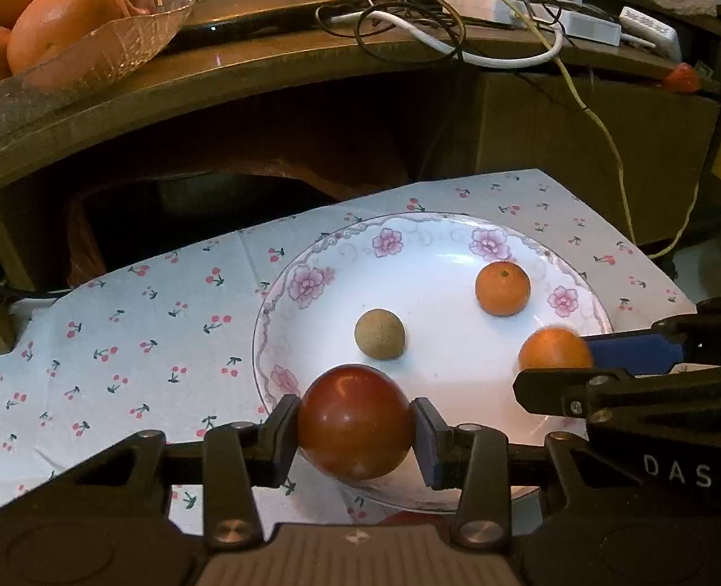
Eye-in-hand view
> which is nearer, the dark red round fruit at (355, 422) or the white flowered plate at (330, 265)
It looks like the dark red round fruit is nearer.
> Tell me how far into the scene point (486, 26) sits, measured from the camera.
The camera is 36.4 cm from point (486, 26).
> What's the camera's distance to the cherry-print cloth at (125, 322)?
The cherry-print cloth at (125, 322) sits about 25.2 cm away.
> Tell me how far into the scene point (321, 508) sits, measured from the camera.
Approximately 17.1 cm.
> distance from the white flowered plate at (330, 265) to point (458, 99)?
It's about 21.9 cm.
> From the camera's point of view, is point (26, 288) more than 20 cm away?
Yes.
